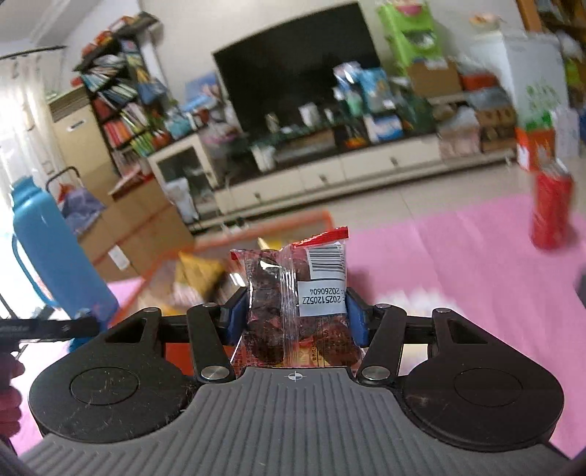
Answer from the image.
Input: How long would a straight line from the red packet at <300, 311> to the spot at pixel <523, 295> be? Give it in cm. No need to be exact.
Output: That's roughly 29 centimeters.
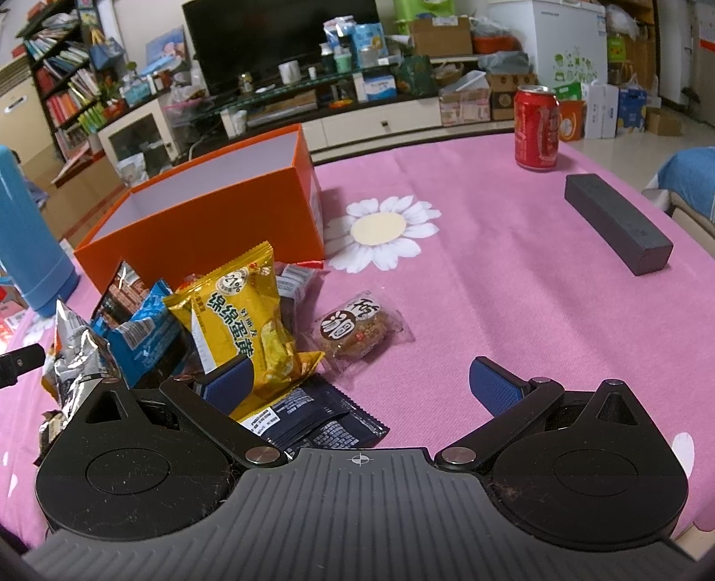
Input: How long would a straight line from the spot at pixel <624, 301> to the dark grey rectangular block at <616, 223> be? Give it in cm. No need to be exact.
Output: That's roughly 8 centimeters.
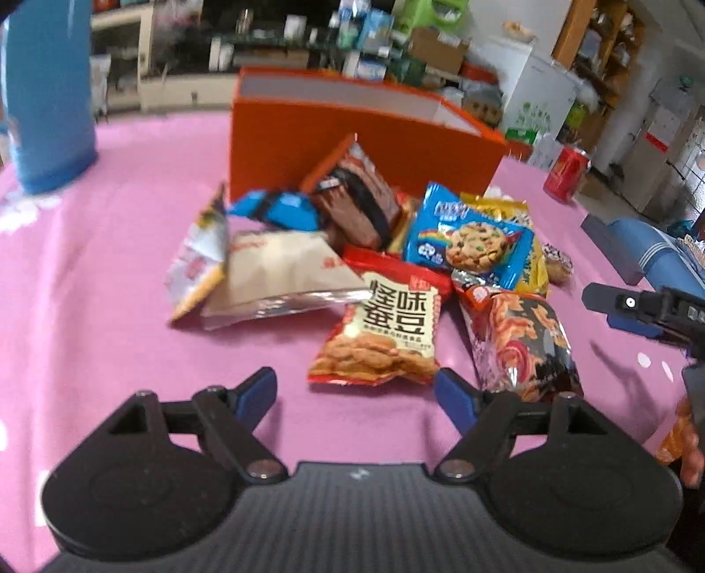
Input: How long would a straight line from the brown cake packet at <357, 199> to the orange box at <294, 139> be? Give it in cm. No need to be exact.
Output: That's roughly 9 centimeters.
